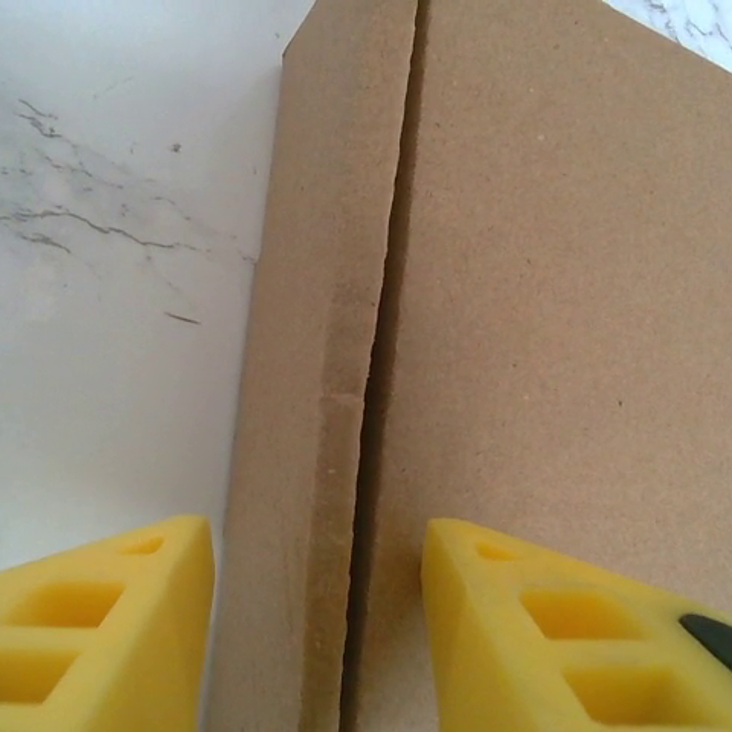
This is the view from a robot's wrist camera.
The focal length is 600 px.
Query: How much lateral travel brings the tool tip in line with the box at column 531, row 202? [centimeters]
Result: right: 3.7 cm
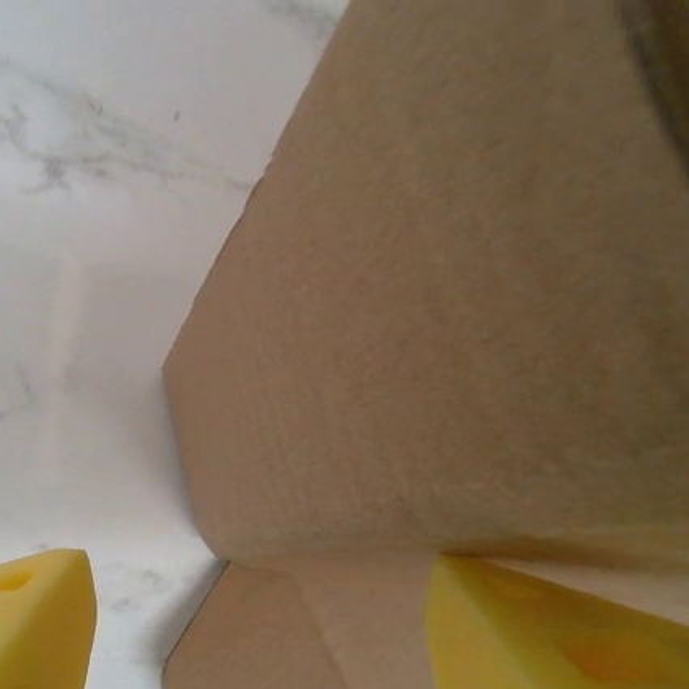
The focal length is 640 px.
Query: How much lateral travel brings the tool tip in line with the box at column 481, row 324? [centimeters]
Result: right: 2.4 cm
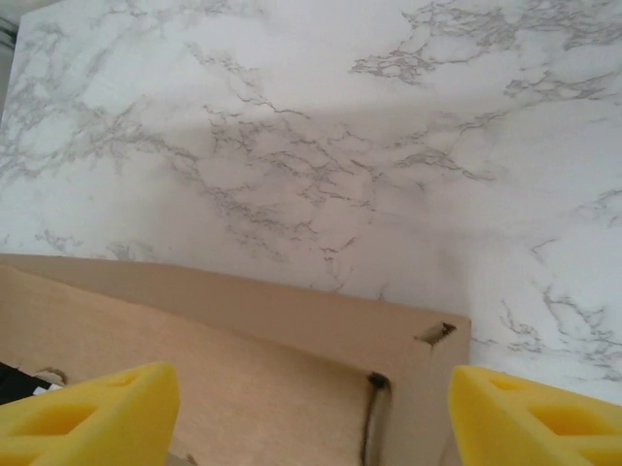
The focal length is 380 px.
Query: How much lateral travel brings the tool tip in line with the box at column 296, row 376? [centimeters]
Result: left: 0.5 cm
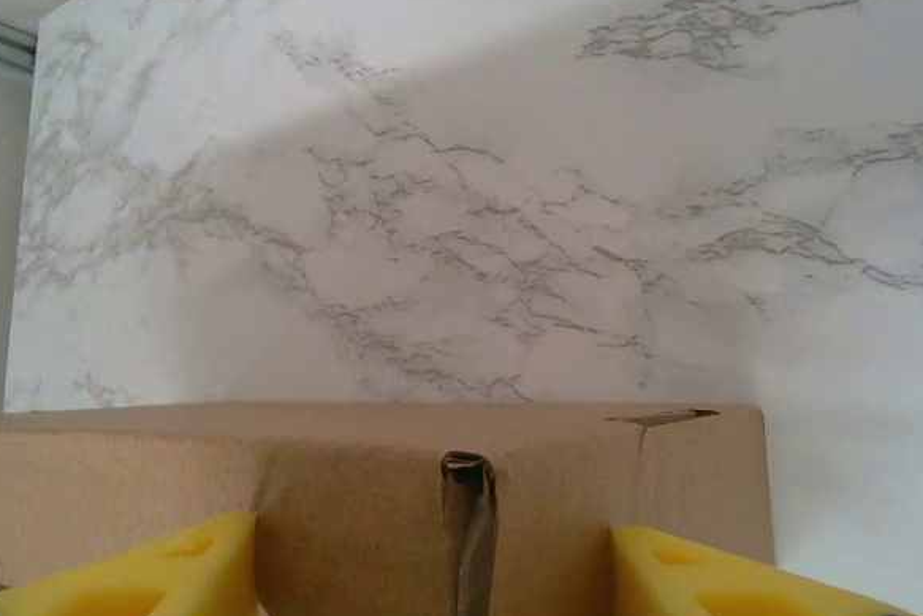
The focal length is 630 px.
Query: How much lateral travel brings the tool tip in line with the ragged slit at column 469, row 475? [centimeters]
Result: right: 0.4 cm
